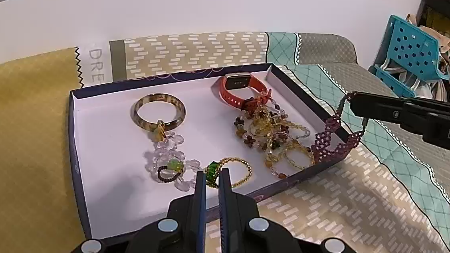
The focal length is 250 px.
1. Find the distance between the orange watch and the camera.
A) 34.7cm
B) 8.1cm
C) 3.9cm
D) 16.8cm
A
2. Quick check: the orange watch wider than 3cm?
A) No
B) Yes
B
